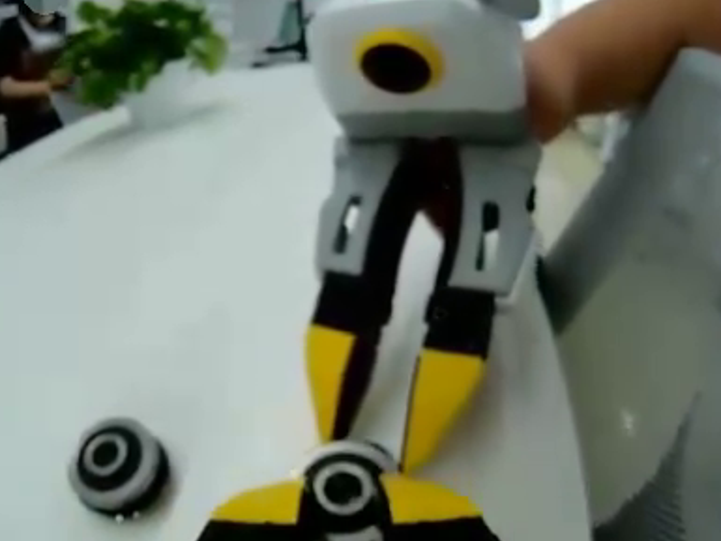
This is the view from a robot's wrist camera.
<question>Of the two, the point at (x=133, y=330) and the point at (x=298, y=244), which is closest to the camera?</question>
<answer>The point at (x=133, y=330).</answer>
<question>Of the two, the point at (x=253, y=328) and the point at (x=266, y=109), which is closest to the camera?</question>
<answer>The point at (x=253, y=328).</answer>
<question>Of the two, the point at (x=605, y=257) and the point at (x=431, y=42), which is closest to the camera?</question>
<answer>The point at (x=431, y=42).</answer>
<question>Give me the range from the camera to the point at (x=296, y=36). No need to be exact.</question>
<answer>1.80 m.</answer>
<question>Measure the point at (x=253, y=328) to the point at (x=133, y=330), straight line. No need to be exact.</question>
<answer>0.08 m.</answer>
<question>how far apart the point at (x=296, y=36) and the point at (x=605, y=257)
No need to be exact.</question>
<answer>2.04 m.</answer>
<question>Determine the distance from the point at (x=431, y=42) to the point at (x=266, y=109). No need to be exact.</question>
<answer>0.68 m.</answer>
